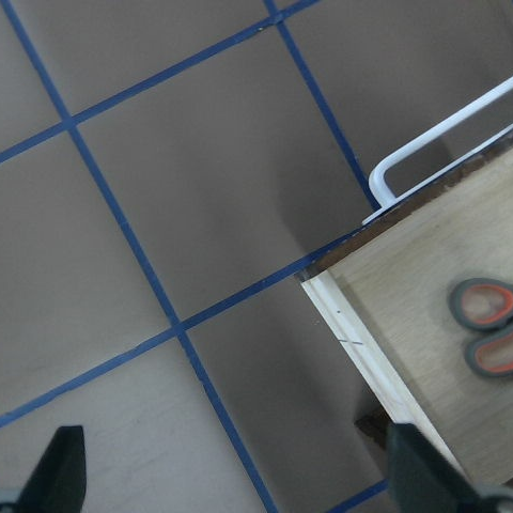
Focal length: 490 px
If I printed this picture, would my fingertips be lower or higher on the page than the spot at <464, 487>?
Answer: In the picture, the fingertips appear higher than the spot at <464, 487>.
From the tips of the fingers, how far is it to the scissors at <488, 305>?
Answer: Distance from the fingertips to the scissors at <488, 305>: 32.3 centimetres.
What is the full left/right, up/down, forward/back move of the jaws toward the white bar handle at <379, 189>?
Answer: The three-part move needed to put the fingertips on the white bar handle at <379, 189> is 12.7 centimetres to the right, 8.6 centimetres up and 22.1 centimetres forward.
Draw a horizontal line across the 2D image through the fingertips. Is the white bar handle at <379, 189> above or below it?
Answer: In the 2D image, the white bar handle at <379, 189> is above the fingertips.
